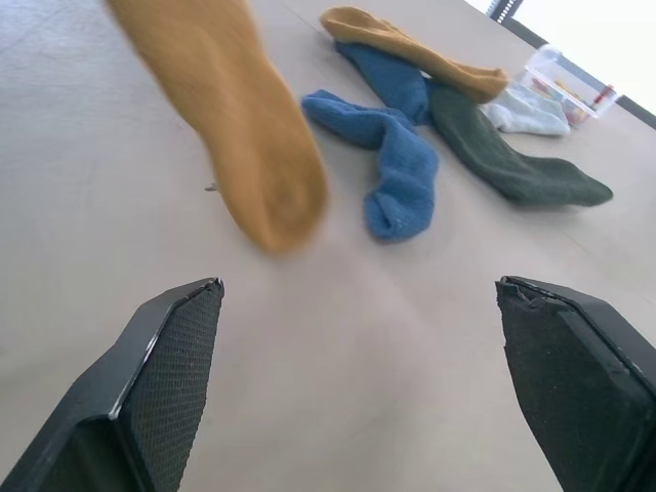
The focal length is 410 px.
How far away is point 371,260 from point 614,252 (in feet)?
0.742

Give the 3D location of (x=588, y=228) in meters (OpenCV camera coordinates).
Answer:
(0.220, -0.016, 0.329)

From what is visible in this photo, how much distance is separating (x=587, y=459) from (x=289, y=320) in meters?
0.129

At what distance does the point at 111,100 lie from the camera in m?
0.232

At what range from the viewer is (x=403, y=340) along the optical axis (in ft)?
0.641

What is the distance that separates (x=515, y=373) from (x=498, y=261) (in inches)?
7.27

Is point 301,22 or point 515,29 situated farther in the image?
point 515,29

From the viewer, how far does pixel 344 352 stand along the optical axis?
180 mm

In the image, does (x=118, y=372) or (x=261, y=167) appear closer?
(x=118, y=372)

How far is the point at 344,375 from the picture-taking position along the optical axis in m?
0.173

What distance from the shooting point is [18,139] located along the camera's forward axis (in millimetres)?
192

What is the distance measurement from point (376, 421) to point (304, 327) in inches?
1.93

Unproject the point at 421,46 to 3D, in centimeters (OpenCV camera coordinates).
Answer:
(8.7, -17.2, 34.4)

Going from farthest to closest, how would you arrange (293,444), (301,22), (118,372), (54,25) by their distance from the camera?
(301,22) → (54,25) → (293,444) → (118,372)

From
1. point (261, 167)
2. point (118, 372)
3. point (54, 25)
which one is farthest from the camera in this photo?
point (54, 25)

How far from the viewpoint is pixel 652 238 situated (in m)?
0.355

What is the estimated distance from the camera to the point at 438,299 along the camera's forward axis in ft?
0.725

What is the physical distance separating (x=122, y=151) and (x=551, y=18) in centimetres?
84.5

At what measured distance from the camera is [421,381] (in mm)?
183

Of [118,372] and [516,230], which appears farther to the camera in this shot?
[516,230]

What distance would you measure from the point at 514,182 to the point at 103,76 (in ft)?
0.953

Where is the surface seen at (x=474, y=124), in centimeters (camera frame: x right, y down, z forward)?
(12.7, -10.2, 33.3)

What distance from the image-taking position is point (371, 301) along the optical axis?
204 mm
